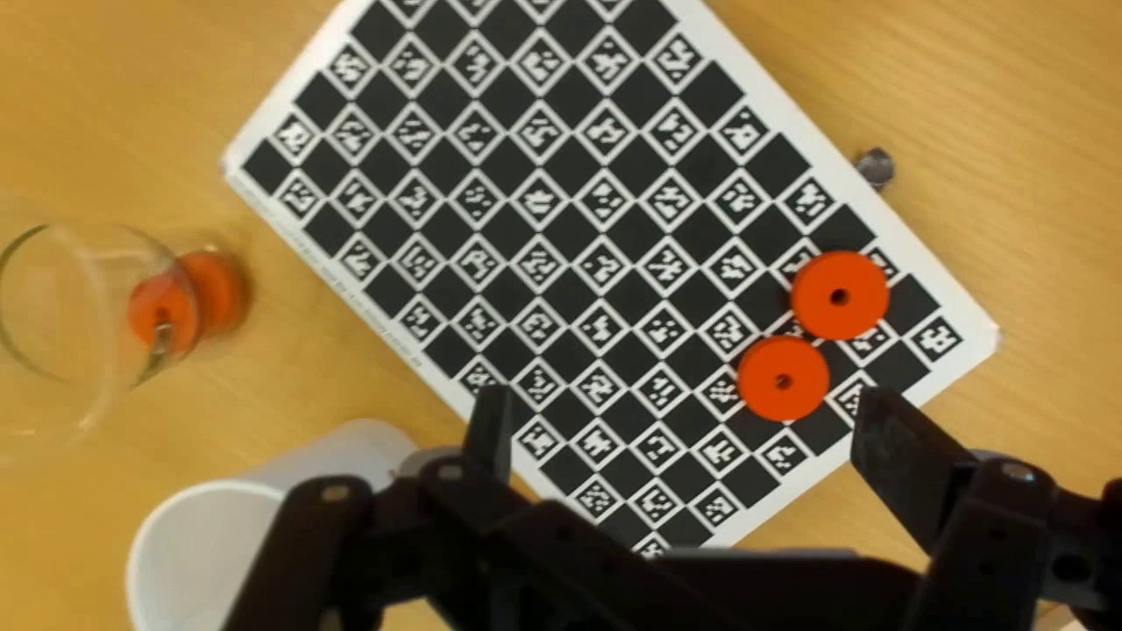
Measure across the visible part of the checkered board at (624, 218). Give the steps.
True size ~ 20.0 cm
Edges: (442, 397), (769, 78)
Size in the image = sqrt((769 - 442)**2 + (397 - 78)**2) = 457 px
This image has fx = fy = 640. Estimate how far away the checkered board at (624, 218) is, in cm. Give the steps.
Distance from the camera = focal length * true size / size in the image = 640 * 20.0 / 457 = 28.0 cm
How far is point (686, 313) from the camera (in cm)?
28.3
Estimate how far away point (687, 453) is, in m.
0.30
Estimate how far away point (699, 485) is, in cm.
30.0
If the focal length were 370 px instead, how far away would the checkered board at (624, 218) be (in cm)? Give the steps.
Distance from the camera = focal length * true size / size in the image = 370 * 20.0 / 457 = 16.2 cm
